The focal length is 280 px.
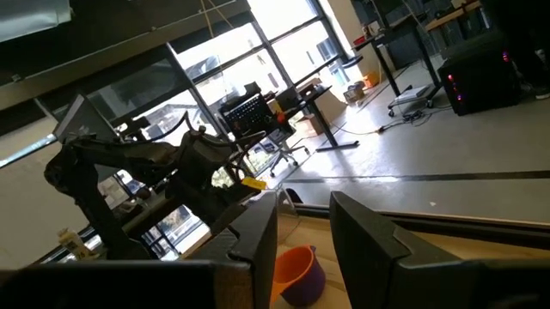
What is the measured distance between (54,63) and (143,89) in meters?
0.871

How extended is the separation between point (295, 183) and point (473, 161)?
1.832m

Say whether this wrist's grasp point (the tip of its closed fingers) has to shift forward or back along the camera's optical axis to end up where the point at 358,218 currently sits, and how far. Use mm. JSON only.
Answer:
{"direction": "back", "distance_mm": 28}

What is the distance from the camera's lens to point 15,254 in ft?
7.808

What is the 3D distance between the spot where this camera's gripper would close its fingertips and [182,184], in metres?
0.386

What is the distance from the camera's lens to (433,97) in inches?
129.31

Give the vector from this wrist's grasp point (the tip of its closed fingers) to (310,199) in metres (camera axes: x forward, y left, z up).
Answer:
(2.641, -0.284, -0.418)

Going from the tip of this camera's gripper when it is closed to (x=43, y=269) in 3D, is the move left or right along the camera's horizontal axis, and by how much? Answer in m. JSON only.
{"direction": "left", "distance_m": 0.040}

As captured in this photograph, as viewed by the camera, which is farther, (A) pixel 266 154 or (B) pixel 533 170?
(A) pixel 266 154

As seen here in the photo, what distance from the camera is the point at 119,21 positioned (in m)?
3.206

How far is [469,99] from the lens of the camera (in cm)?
247.7

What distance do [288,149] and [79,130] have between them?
305.6 centimetres

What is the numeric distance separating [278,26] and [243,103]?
233.7 centimetres

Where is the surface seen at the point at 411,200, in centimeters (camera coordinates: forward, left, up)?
(192.3, -90.0, -31.3)

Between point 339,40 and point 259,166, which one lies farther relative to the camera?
point 339,40

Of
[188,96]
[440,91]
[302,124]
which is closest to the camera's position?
[440,91]

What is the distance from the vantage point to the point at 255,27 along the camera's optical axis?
4.109 meters

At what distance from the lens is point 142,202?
1.233 m

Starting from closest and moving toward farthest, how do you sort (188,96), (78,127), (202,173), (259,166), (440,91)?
(202,173)
(78,127)
(440,91)
(188,96)
(259,166)

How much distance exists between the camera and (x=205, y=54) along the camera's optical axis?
12.347 feet

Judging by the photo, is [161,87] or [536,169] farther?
[161,87]

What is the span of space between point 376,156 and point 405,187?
0.713 m

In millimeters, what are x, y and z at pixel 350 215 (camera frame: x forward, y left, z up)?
(84, -21, -18)

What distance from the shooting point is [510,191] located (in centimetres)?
152.3

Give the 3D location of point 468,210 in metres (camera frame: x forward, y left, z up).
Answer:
(1.570, -1.064, -0.315)

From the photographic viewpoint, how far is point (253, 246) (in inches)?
2.50

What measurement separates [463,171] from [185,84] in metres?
3.204
